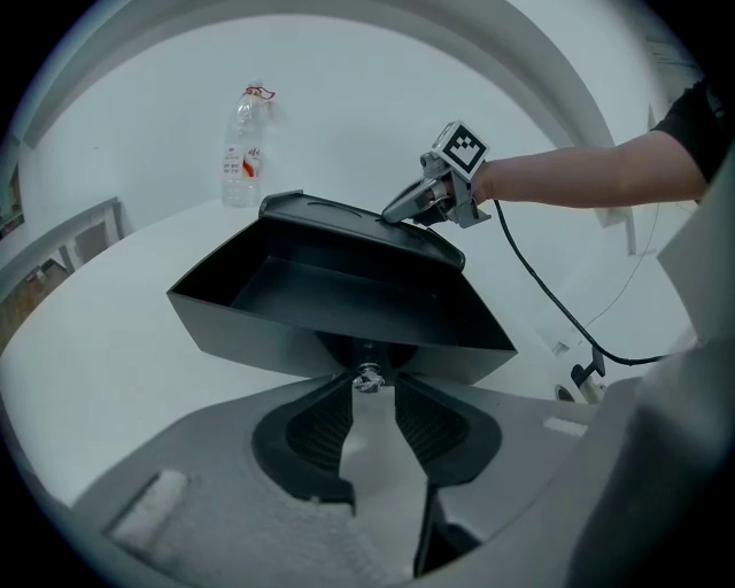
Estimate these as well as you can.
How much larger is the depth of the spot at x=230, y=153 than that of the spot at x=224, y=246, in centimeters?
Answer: 14.8
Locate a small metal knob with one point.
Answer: x=369, y=376
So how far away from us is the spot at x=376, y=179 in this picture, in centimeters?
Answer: 40.3
